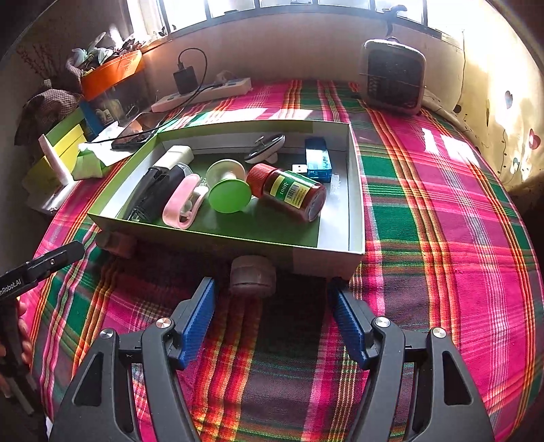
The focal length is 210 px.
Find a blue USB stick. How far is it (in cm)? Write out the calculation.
Position in the image: (318, 162)
Edges: (305, 160), (330, 159)
Size in the image = √((330 - 305)² + (160 - 159)²) = 25 px
Actual size ≈ 2.2 cm
Distance = focal length × actual size / size in the image = 210 × 2.2 / 25 = 18.5 cm
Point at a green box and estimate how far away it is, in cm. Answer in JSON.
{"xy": [320, 262], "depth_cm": 11.4}
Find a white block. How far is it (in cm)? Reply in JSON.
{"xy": [177, 155], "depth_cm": 20.8}
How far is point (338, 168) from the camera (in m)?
0.190
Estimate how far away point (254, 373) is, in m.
0.098
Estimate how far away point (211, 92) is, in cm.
38.1
